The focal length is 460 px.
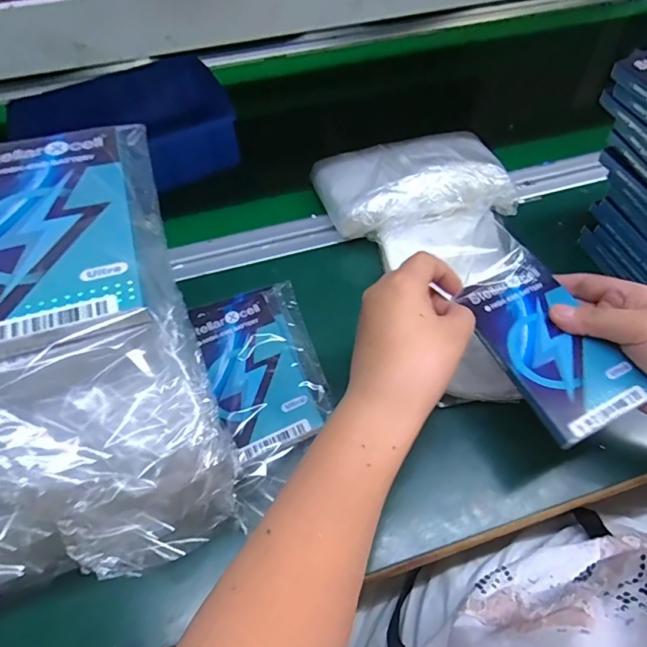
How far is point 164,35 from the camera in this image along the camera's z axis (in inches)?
12.95

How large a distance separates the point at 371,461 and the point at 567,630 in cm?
11.6

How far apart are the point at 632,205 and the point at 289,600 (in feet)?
1.29

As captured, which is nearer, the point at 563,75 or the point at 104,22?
the point at 104,22

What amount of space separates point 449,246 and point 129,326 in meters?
0.32

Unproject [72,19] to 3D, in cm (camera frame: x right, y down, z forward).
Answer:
(-15.0, -18.3, 31.3)

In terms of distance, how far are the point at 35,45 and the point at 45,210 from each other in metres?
0.14

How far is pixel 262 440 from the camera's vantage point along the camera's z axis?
33.8 centimetres

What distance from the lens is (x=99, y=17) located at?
315mm

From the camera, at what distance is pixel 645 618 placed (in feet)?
0.64

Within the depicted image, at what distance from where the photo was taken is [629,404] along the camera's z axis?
10.85 inches

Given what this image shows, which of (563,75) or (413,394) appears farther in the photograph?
(563,75)

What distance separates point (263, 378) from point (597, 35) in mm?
722

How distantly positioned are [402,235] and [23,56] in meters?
0.30

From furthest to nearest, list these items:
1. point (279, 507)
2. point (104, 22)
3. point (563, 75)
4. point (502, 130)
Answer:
point (502, 130) > point (563, 75) > point (104, 22) > point (279, 507)

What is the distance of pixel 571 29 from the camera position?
0.67m

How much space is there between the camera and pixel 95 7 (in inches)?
12.22

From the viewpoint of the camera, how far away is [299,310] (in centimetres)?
42.3

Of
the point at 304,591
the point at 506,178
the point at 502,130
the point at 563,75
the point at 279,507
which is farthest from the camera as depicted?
the point at 502,130

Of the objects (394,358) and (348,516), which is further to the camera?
(394,358)

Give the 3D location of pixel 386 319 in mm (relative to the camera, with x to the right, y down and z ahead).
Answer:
(38, -2, 267)

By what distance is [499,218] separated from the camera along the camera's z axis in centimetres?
46.2

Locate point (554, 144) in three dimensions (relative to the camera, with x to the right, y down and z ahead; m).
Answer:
(0.289, -0.223, 0.563)
